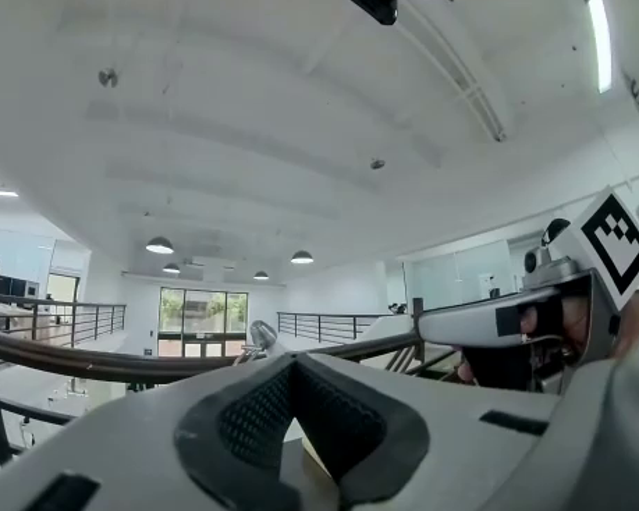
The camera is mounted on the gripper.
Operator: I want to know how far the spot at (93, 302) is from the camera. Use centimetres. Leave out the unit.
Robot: 346.5
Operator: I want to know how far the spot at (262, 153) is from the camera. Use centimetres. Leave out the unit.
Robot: 336.8
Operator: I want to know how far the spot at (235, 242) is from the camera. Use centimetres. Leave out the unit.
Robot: 656.2
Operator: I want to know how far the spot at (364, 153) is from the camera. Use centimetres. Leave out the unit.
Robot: 357.5
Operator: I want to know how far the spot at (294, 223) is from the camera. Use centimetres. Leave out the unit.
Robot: 589.7
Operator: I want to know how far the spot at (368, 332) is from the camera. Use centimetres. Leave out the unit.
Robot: 331.1
